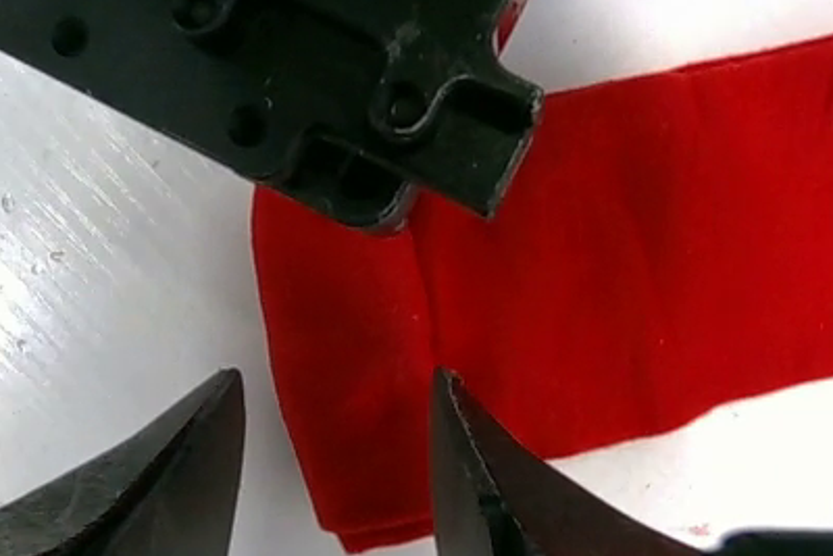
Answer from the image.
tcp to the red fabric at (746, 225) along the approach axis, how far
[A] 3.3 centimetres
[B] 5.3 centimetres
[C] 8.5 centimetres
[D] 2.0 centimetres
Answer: B
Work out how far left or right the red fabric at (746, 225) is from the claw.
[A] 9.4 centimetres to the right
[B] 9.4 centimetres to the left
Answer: A
